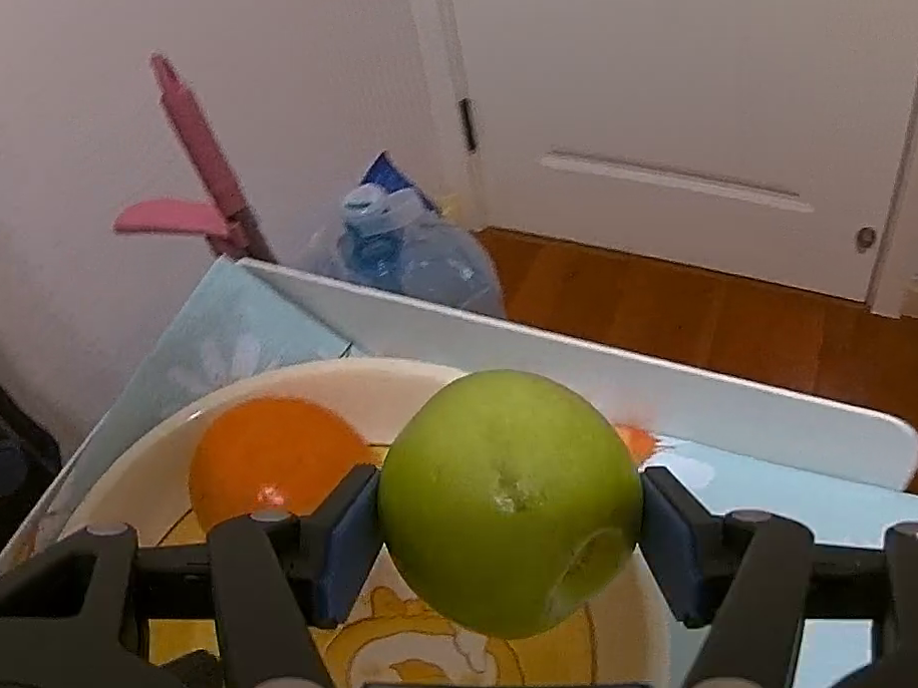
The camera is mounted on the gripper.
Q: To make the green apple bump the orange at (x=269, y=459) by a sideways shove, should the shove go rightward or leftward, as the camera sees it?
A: leftward
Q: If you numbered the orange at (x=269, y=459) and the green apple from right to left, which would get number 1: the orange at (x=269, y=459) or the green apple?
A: the green apple
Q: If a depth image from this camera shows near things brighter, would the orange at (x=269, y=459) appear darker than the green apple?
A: yes
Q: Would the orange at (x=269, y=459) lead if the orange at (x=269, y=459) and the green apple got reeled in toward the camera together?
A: no
